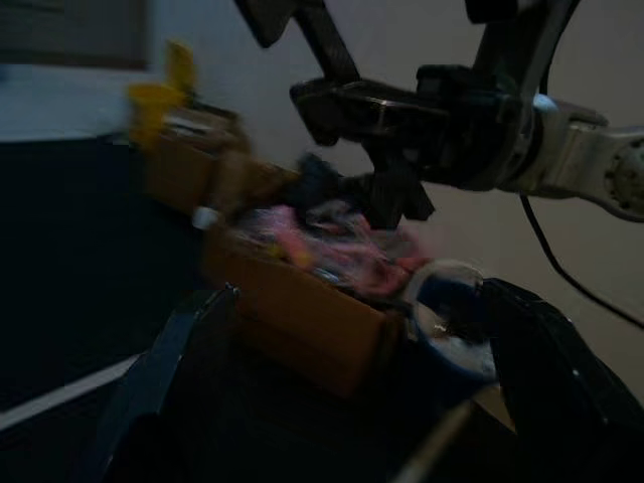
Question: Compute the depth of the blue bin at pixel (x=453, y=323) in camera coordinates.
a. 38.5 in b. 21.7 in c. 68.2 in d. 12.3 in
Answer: a.

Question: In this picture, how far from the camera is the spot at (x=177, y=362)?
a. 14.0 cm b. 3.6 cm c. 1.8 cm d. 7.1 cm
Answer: d.

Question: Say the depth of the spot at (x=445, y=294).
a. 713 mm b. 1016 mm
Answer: b.

